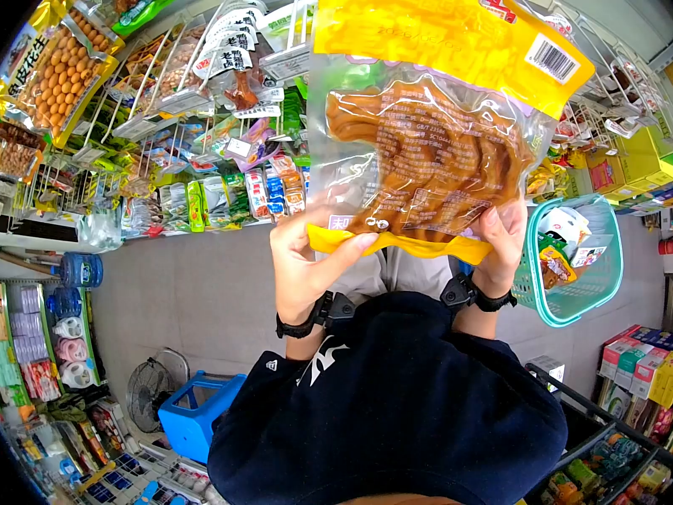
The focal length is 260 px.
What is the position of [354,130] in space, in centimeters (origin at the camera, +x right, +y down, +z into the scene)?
(0.9, -6.8, 13.2)

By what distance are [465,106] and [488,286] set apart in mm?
212

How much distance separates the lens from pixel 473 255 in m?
0.226

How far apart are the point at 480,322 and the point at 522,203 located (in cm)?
21.5

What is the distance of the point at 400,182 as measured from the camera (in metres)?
0.158

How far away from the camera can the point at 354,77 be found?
0.360ft

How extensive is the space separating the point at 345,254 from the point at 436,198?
0.260 feet

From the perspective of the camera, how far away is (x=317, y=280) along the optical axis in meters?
0.211

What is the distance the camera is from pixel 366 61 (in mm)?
100

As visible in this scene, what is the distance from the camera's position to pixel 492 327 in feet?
1.101

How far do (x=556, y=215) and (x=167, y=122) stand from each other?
3.690ft

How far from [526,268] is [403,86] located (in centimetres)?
60.8

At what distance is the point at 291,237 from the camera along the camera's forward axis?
0.204m

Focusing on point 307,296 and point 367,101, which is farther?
point 307,296

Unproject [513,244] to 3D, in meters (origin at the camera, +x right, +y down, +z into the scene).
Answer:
(0.144, -0.006, 0.177)

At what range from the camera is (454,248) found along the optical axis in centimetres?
22.3

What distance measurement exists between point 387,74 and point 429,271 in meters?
0.527

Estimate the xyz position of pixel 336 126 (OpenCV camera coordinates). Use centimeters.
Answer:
(-0.1, -7.0, 13.2)

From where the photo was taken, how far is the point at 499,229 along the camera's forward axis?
174mm
